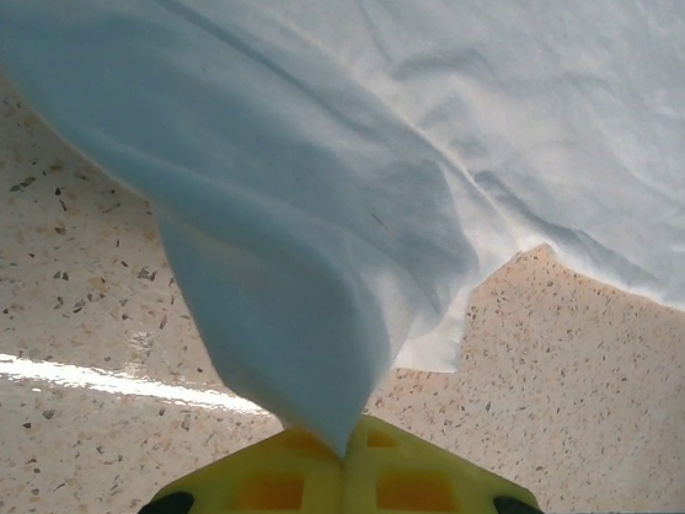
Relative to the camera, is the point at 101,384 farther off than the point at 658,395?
no
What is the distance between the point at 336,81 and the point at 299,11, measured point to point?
roughly 0.025 meters
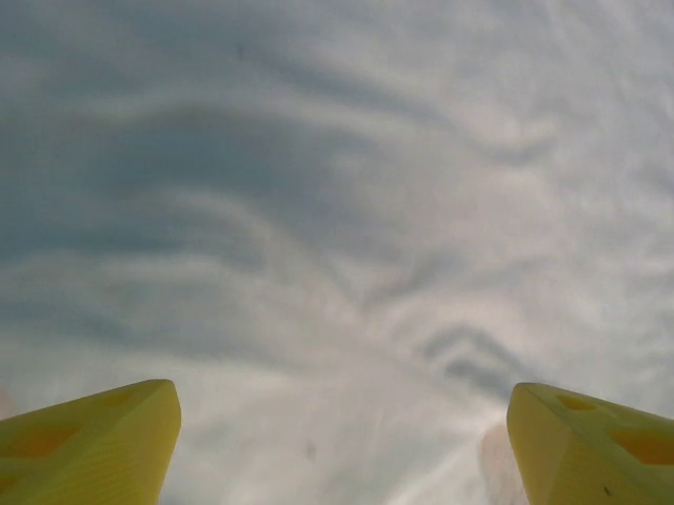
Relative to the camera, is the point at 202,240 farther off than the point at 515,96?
no
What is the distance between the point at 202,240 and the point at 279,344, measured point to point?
roughly 0.052 meters
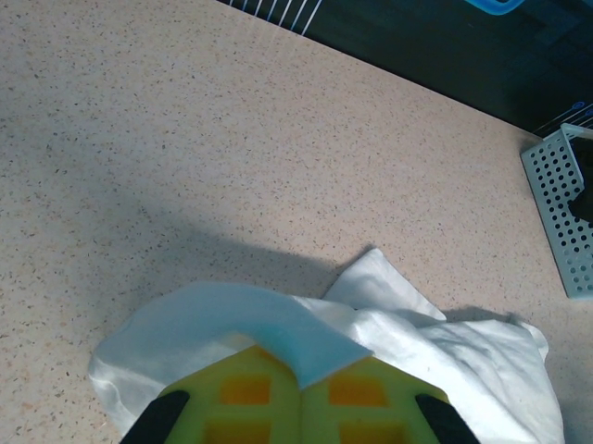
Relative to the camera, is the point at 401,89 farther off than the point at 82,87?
yes
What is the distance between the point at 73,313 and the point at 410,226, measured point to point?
roughly 0.396 meters
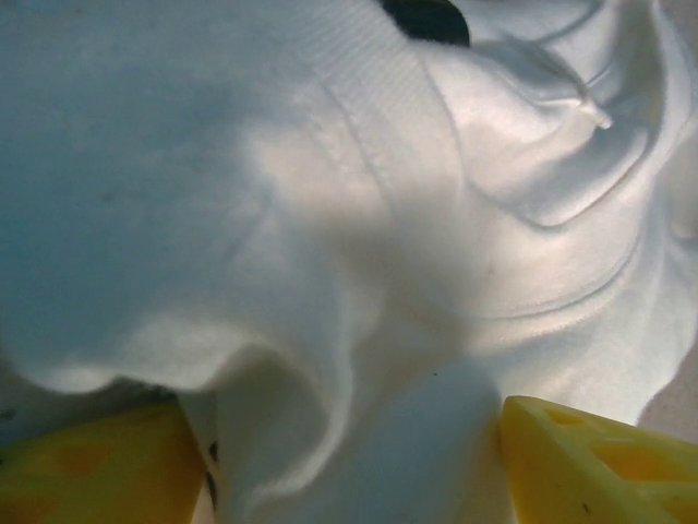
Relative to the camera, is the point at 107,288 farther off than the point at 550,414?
no
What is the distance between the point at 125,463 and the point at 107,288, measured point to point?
roughly 0.028 meters
